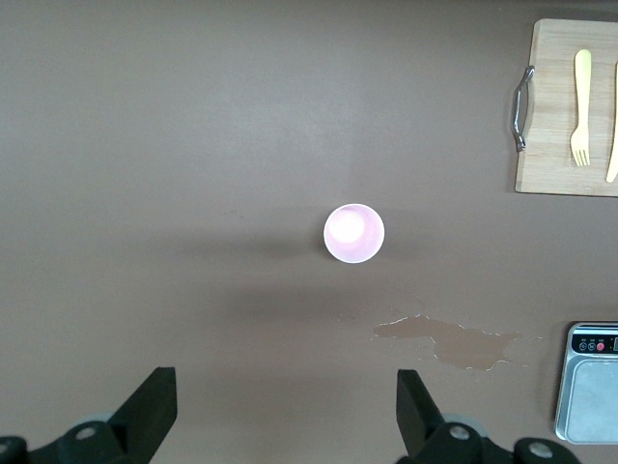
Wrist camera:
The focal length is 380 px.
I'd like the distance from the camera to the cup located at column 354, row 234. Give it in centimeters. About 55.0 cm
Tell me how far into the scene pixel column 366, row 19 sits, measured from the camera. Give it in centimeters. About 50.7 cm
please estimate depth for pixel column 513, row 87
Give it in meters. About 0.534 m
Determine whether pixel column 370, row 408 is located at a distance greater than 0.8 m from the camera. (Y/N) N
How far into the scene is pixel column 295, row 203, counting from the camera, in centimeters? About 54.2 cm
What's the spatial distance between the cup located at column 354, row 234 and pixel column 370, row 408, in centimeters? About 28.6 cm
